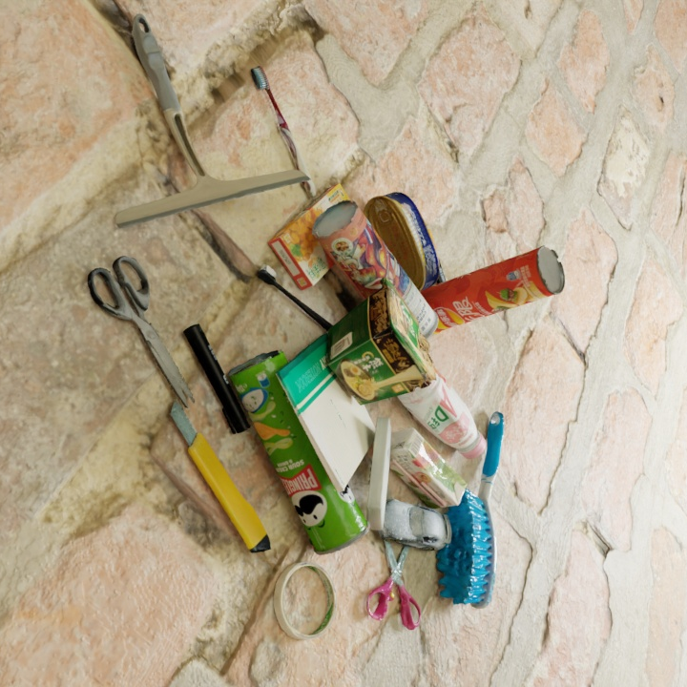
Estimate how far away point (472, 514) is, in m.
1.21
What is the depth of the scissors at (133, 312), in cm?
93.8
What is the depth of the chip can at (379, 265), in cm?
115.5
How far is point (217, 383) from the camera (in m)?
0.97
